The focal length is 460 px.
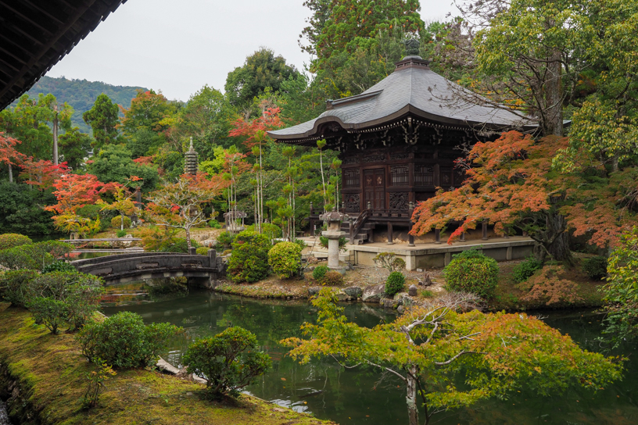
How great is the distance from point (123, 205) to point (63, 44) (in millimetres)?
22075

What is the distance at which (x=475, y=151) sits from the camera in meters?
12.1

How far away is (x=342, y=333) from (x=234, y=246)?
10.9 metres

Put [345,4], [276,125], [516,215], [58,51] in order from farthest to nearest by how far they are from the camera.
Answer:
1. [345,4]
2. [276,125]
3. [516,215]
4. [58,51]

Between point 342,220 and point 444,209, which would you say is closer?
point 444,209

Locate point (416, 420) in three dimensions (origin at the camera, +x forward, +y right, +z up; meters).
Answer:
(4.84, 1.02, -2.19)

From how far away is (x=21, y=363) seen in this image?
619 centimetres

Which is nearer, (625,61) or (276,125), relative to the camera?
(625,61)

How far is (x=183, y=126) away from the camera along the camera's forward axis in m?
31.4

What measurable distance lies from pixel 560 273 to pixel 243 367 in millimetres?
9233

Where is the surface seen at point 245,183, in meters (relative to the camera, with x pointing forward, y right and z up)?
(24.17, -3.87, 1.50)

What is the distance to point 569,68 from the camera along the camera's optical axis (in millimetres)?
12188

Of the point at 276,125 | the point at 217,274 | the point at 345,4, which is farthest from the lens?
the point at 345,4

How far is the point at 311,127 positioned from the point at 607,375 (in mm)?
14908

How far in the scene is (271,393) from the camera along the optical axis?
7.23 metres

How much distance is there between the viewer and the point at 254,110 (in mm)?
32875

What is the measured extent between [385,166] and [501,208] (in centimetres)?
552

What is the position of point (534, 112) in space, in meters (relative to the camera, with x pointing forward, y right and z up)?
(13.33, 6.22, 2.90)

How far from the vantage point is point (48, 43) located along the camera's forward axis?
387 cm

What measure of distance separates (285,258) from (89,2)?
11.0 metres

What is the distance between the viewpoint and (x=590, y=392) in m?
7.06

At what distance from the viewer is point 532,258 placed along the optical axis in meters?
12.9

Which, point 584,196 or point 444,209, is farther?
point 444,209
